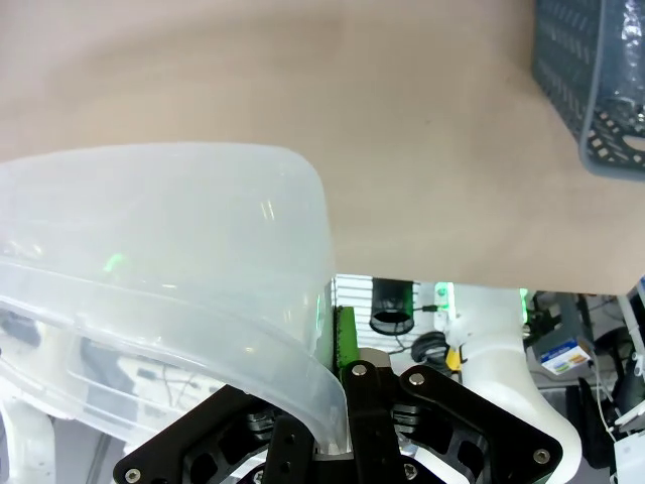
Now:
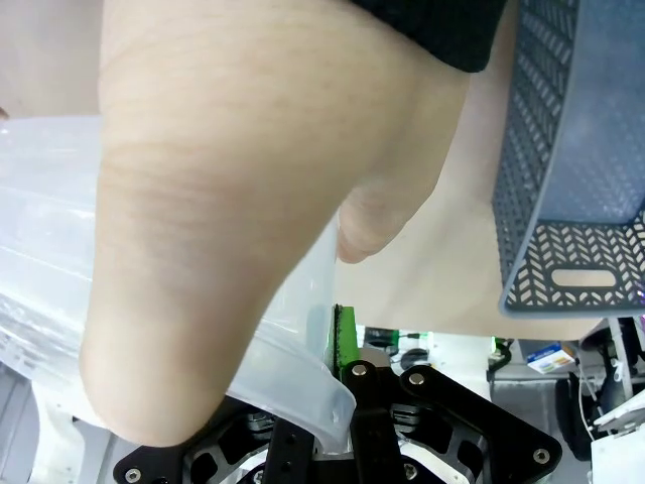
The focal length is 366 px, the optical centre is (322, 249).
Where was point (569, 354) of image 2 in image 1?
[585, 351]
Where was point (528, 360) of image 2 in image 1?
[542, 360]
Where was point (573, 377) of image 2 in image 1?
[584, 384]
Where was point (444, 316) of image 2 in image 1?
[478, 254]
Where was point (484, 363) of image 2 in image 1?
[519, 329]
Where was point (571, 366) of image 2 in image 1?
[585, 368]
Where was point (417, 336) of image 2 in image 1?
[434, 309]
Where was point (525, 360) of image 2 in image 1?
[538, 360]
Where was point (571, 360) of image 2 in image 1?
[587, 359]
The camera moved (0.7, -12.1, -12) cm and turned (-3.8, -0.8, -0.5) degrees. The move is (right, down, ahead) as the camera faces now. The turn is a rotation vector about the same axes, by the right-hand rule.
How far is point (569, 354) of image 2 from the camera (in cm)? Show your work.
In image 1: (585, 351)
Lens distortion: too large to triangulate
Depth ≈ 142.0 cm
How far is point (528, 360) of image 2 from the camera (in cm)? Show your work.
In image 1: (542, 360)
Lens distortion: too large to triangulate
Depth ≈ 150.3 cm
